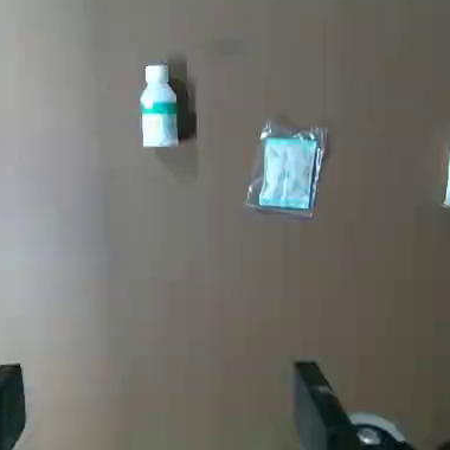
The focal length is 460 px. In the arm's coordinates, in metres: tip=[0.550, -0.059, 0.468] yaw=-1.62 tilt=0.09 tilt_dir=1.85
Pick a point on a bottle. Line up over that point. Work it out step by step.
Bottle: at (158, 97)
Spot straight below the gripper: (211, 195)
Error right in the picture ~ -0.062 m
Error up in the picture ~ 0.127 m
Picture right, in the arm's axes = (cos(yaw), sin(yaw)) = (cos(-1.62), sin(-1.62)) = (-0.049, -0.999)
Picture up, in the arm's axes = (-sin(yaw), cos(yaw)) = (0.999, -0.049)
Move = error right * picture right + error up * picture up = -0.062 * (-0.049, -0.999) + 0.127 * (0.999, -0.049) = (0.130, 0.056) m
Goal = tip + move = (0.550, -0.059) + (0.130, 0.056) = (0.680, -0.003) m
Distance to move = sqrt(0.130**2 + 0.056**2) = 0.142 m
Lined up to begin with (within 0.02 m)? 0.142 >= 0.02, so no
